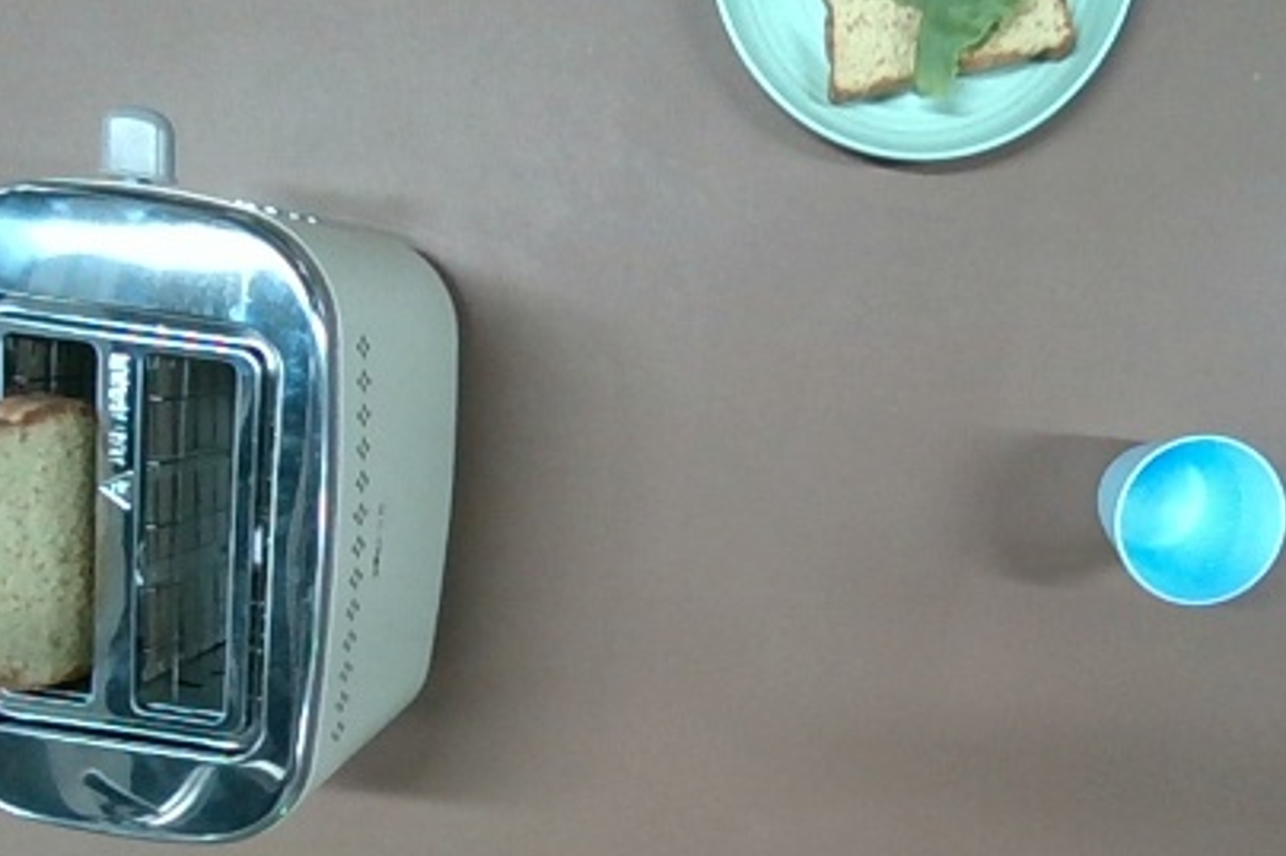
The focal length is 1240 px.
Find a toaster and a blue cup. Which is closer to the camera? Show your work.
Toaster: pixel (262, 351), depth ~ 44.7 cm
Blue cup: pixel (1195, 513), depth ~ 61.0 cm
Compare the depths: 44.7 < 61.0
Closer to the camera: toaster
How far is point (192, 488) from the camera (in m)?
0.48
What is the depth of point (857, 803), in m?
0.67
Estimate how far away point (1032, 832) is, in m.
0.67
